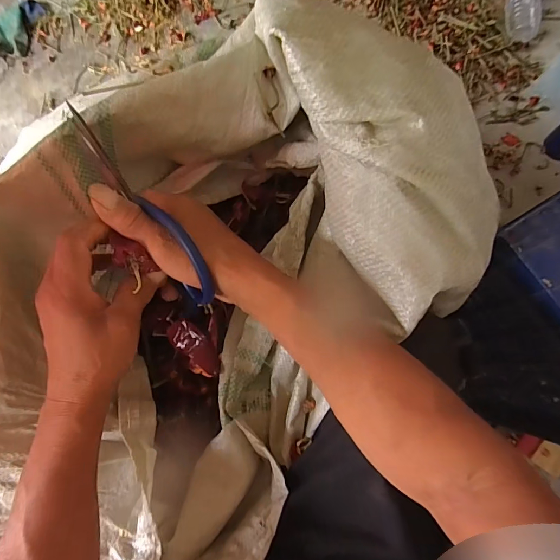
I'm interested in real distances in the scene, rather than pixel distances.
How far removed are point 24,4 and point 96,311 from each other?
3.866ft

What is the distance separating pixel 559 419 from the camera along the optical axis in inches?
19.62

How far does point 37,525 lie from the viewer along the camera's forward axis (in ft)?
0.828

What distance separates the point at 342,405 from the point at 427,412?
61mm

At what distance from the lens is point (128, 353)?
0.288 meters

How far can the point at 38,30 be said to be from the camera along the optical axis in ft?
3.325

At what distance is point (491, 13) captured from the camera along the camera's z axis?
3.035 ft

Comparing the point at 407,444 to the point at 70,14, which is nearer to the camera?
the point at 407,444

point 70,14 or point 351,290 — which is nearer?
point 351,290

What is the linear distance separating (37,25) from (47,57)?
92mm

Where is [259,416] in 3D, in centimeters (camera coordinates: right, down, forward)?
(-2.3, 15.0, 40.7)

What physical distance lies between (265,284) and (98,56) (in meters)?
1.040

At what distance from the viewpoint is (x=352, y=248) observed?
0.313 meters

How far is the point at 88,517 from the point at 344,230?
29.9 cm

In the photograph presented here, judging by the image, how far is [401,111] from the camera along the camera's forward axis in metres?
0.274

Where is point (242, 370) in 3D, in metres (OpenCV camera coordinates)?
(-0.039, 0.094, 0.383)

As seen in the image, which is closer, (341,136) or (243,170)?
(341,136)

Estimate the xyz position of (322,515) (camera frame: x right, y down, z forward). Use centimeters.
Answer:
(3.9, 22.1, 34.6)

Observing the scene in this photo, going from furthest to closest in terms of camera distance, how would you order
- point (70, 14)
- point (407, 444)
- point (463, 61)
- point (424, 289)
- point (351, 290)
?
point (70, 14)
point (463, 61)
point (351, 290)
point (424, 289)
point (407, 444)

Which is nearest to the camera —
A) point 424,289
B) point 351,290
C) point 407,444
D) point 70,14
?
point 407,444

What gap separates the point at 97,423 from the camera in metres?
0.286

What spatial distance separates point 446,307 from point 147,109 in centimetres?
35.1

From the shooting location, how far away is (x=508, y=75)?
0.900 meters
